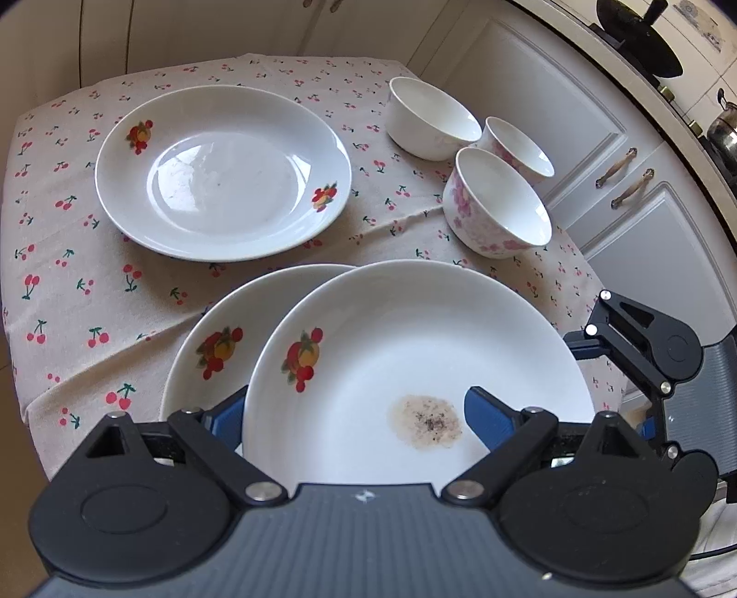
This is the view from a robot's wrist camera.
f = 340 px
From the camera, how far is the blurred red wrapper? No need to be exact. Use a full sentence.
I'd need a view that shows the blurred red wrapper, and this one doesn't.

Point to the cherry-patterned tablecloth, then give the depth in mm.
[92, 285], 154 millimetres

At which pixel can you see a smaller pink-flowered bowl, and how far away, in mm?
[521, 147], 394 millimetres

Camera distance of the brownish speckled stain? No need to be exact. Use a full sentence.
Measured from the camera, the brownish speckled stain is 163 millimetres away.

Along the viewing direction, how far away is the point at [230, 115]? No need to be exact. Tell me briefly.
The depth at the point at [230, 115] is 238 millimetres.

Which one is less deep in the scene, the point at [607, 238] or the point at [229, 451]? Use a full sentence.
The point at [607, 238] and the point at [229, 451] differ in depth, and the closer of them is the point at [229, 451].

